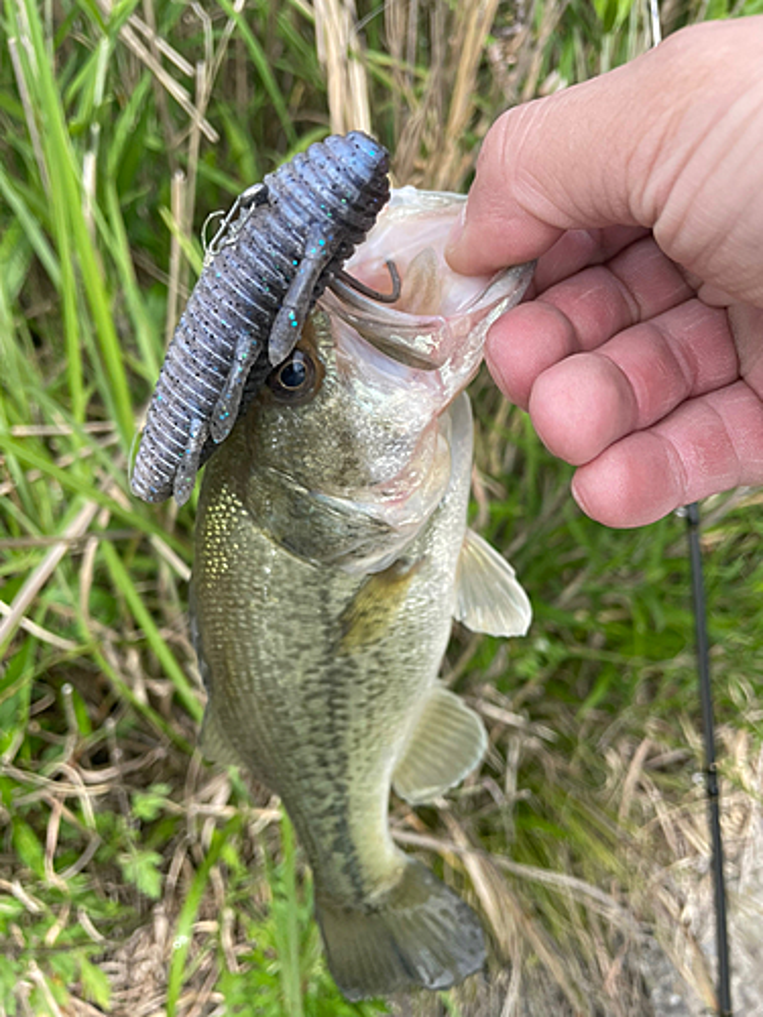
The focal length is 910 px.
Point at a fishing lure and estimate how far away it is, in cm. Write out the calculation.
Location: (257, 302)
Edges: (139, 497), (363, 135)
Size in pixels = sqrt((363 - 139)^2 + (497 - 135)^2) = 426 px
True size: about 9.5 cm
Distance from the camera = focal length * true size / size in pixels = 910 * 9.5 / 426 = 20.3 cm
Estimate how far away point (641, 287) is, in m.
0.29
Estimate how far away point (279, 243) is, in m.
0.20
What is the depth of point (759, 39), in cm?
20.4
